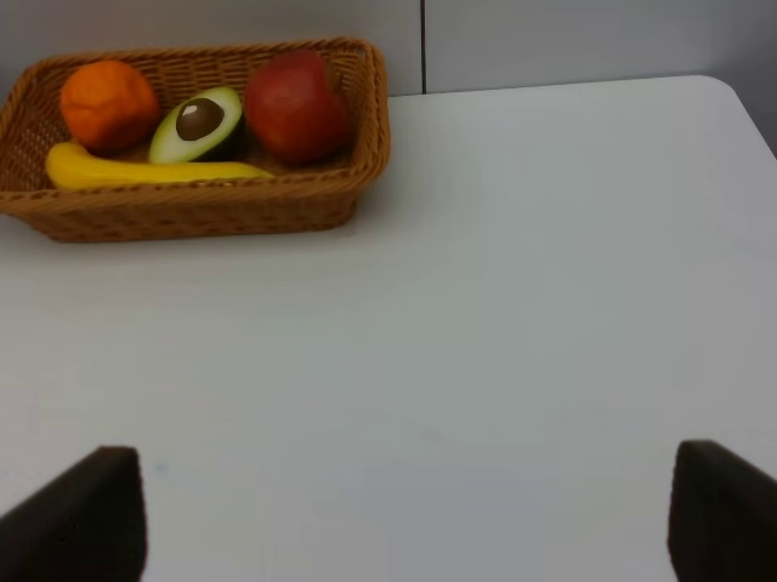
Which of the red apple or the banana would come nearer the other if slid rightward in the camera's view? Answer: the banana
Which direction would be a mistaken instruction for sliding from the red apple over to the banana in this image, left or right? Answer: right
